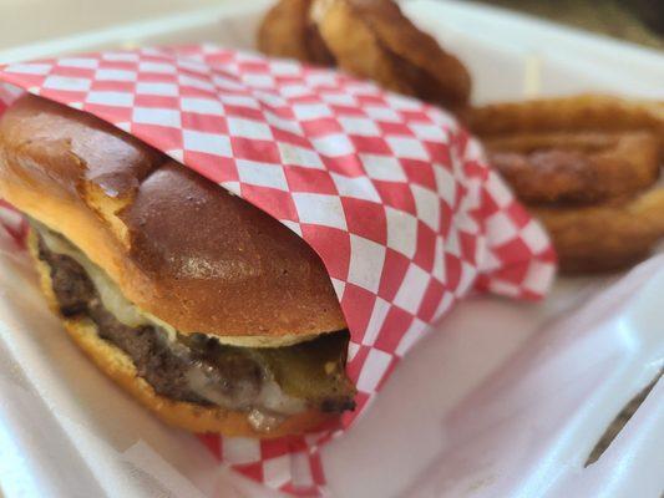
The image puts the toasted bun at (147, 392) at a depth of 320 mm.
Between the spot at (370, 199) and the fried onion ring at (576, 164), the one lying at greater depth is the fried onion ring at (576, 164).
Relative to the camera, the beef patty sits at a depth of 316 mm.
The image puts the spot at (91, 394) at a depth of 314 mm.
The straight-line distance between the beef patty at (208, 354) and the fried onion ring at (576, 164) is 168 mm.
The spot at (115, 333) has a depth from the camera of 322 mm.
